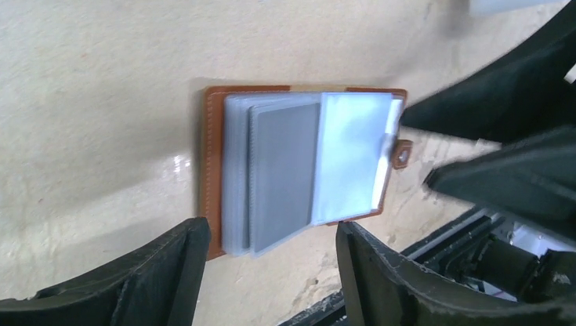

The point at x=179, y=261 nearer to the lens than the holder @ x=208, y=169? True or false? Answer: True.
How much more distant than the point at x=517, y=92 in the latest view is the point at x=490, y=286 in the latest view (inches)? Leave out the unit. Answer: 10.4
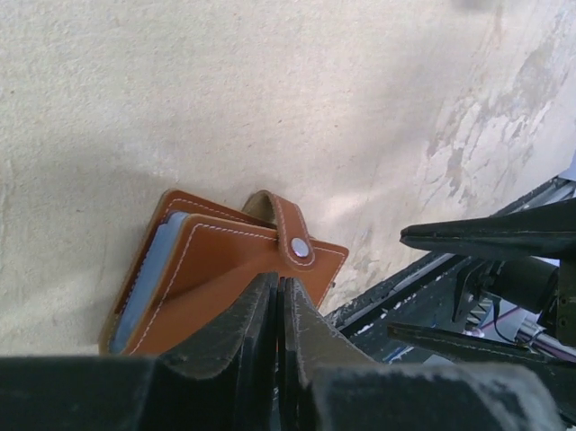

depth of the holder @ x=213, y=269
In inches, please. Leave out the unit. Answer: 6.1
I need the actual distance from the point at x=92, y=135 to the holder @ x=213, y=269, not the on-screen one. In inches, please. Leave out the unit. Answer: 2.5
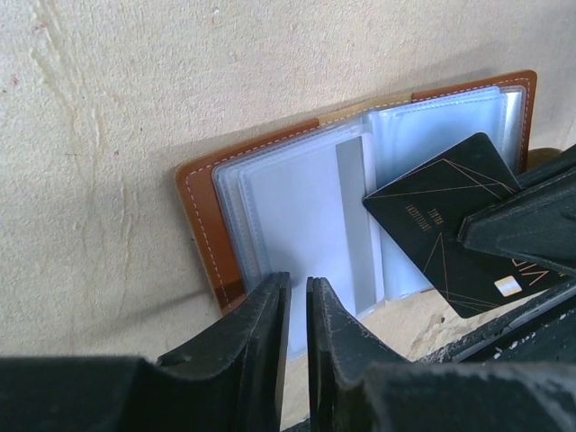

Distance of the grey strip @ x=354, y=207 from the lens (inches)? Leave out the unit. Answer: 6.2
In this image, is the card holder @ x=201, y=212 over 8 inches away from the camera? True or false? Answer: False.
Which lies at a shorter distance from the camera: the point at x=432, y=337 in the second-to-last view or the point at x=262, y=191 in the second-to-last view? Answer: point at x=432, y=337 in the second-to-last view
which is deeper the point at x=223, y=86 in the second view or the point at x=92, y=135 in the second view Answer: point at x=223, y=86 in the second view
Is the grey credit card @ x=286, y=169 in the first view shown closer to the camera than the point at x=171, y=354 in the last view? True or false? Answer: False.
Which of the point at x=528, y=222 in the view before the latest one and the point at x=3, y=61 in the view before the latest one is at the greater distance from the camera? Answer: point at x=528, y=222 in the view before the latest one
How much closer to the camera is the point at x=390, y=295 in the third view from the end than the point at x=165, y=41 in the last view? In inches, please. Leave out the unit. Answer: 1.8
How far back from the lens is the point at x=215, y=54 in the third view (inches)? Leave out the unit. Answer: 5.0
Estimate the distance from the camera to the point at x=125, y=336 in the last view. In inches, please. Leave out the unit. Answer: 5.7
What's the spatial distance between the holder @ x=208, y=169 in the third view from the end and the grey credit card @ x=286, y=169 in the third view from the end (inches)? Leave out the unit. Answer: 1.9
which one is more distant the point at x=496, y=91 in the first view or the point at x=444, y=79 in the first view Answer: point at x=444, y=79 in the first view
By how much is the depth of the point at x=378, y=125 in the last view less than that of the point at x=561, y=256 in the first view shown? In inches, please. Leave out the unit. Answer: 9.7
